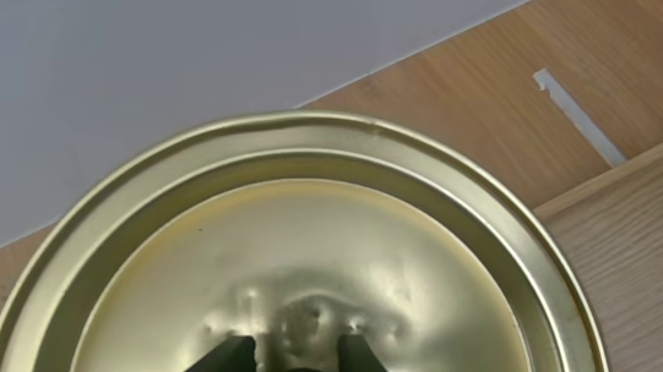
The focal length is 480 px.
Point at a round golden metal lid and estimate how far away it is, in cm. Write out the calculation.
Location: (294, 230)
Opposite edges: (22, 276), (596, 334)
Size in pixels = √((596 - 22)² + (334 - 276)²) = 577 px
Physical size ≈ 15.7 cm
Distance = focal length · physical size / size in pixels = 480 · 15.7 / 577 = 13.1 cm
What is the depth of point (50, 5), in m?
0.386
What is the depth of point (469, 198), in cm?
13.7
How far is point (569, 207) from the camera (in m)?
0.274
